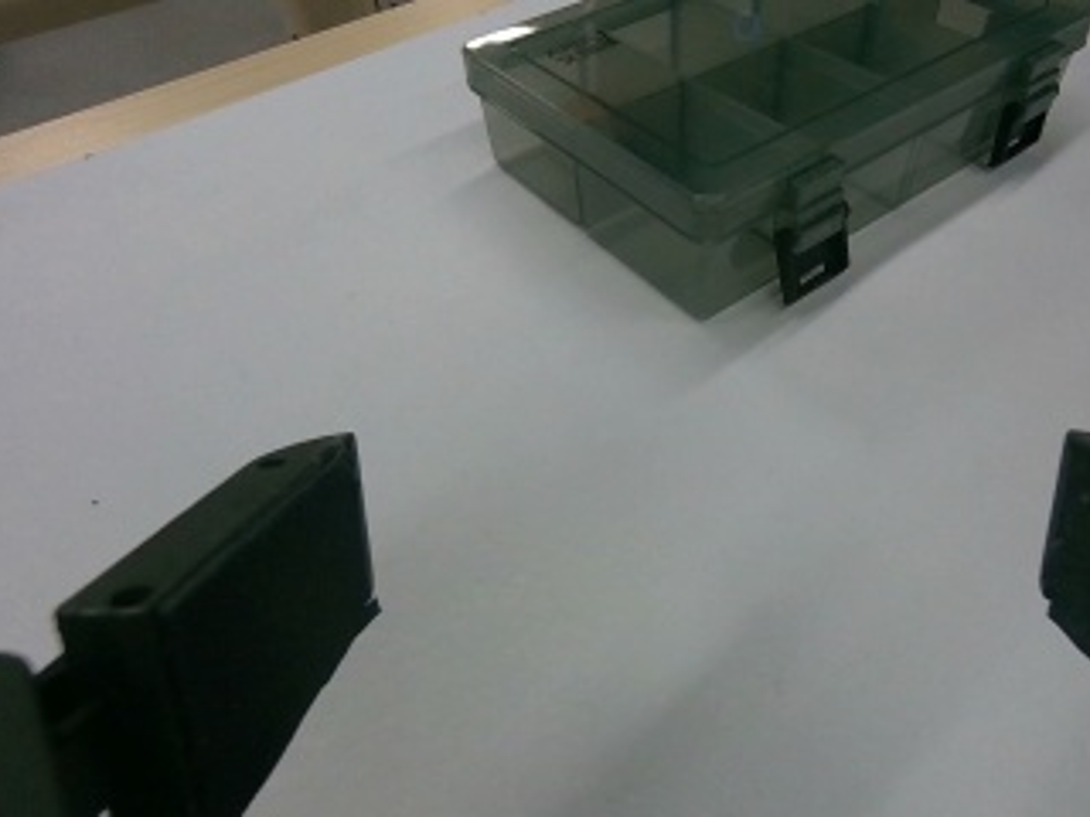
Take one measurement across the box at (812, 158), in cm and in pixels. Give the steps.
True size ≈ 19.5 cm
Endpoints: (499, 158), (1009, 158)
Size in pixels = 1009 - 499 = 510 px
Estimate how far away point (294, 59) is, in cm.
41.6
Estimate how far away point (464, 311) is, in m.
0.24
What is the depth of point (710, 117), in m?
0.24
